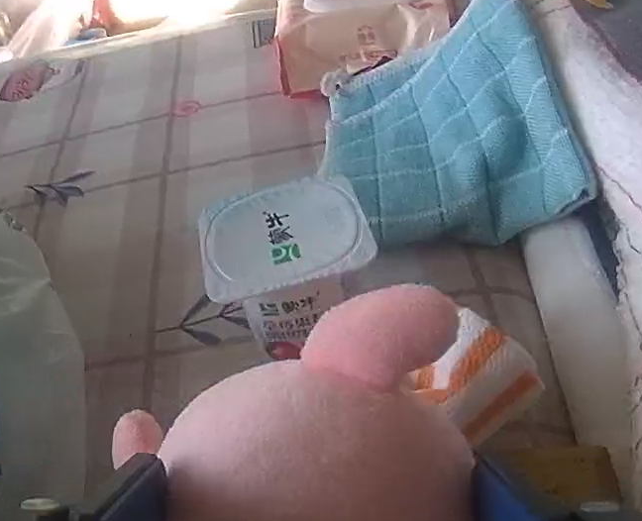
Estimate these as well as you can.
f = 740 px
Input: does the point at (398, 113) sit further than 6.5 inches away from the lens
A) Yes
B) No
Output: A
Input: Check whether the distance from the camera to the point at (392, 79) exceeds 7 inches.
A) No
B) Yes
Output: B
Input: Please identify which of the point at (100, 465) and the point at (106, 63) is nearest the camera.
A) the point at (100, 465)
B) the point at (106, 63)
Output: A
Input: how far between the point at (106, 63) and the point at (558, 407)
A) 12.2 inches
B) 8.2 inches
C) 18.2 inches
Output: C
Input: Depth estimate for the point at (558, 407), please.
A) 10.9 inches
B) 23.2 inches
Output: A
